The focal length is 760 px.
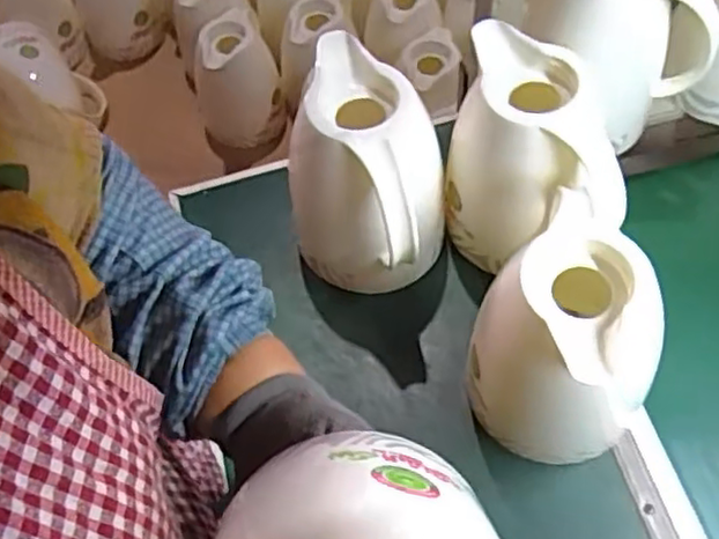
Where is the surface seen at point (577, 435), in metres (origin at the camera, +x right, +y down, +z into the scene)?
(0.169, 0.129, 0.589)

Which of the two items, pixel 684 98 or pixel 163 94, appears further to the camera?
pixel 163 94

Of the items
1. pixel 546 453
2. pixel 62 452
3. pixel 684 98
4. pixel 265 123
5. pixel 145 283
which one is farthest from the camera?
pixel 265 123

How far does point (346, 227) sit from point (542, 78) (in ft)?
0.68

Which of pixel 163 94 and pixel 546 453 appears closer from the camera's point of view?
pixel 546 453

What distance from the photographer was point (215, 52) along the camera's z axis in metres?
1.22

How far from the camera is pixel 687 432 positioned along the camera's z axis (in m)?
0.77

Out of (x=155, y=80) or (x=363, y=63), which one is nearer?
(x=363, y=63)

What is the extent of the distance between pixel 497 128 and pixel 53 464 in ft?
1.45

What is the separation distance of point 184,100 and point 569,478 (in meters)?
1.05

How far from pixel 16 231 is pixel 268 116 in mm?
1043

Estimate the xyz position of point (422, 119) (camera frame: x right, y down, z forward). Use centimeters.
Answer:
(5.4, -12.9, 65.2)

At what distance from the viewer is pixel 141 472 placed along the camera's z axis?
0.32 metres

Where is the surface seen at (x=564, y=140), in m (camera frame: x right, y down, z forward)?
(0.157, -0.099, 0.582)

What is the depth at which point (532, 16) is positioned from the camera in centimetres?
69.2

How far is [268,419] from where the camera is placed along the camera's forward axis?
42.9cm

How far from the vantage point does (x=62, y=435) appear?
0.930 ft

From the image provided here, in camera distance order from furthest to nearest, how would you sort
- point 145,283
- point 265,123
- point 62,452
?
point 265,123 > point 145,283 > point 62,452

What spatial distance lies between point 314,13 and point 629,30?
668mm

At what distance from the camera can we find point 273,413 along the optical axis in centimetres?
42.8

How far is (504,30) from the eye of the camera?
0.64m

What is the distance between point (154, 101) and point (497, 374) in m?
1.06

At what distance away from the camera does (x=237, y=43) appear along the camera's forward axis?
4.032 feet
